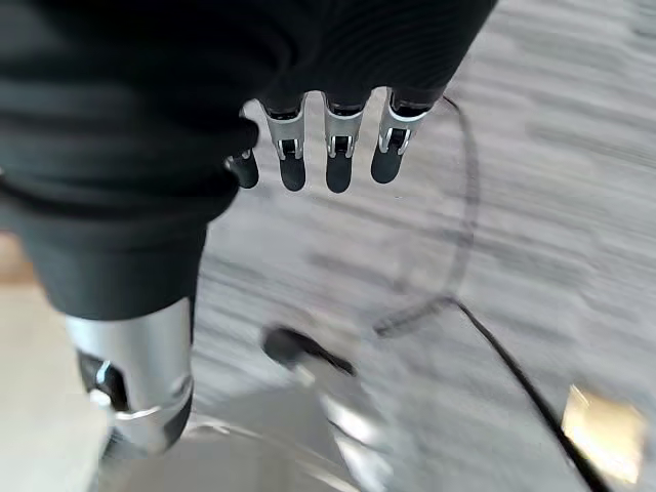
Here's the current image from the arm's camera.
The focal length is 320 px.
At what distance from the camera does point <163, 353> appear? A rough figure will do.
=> I'd say 7 cm.
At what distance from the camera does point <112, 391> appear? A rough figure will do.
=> I'd say 7 cm.
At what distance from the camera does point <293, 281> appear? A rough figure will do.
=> I'd say 61 cm.
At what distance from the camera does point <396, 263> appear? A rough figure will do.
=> I'd say 60 cm.
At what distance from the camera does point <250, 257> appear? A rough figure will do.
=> I'd say 63 cm.
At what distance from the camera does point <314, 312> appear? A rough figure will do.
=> I'd say 60 cm.
